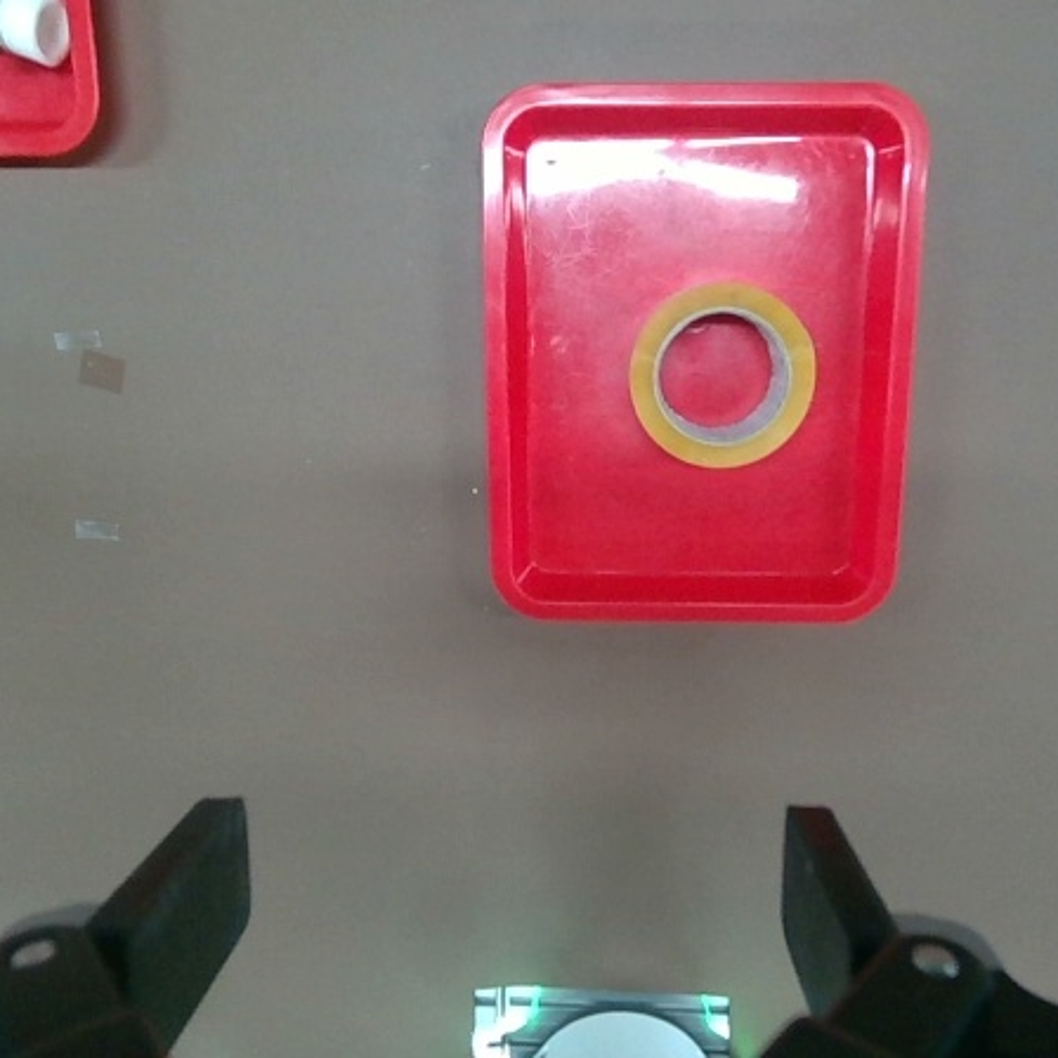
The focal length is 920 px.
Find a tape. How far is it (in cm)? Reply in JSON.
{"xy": [707, 445], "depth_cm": 56.9}
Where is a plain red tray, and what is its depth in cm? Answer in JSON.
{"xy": [629, 194], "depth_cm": 57.4}
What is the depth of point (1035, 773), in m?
0.653
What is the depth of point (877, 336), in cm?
58.1
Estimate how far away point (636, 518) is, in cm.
62.1
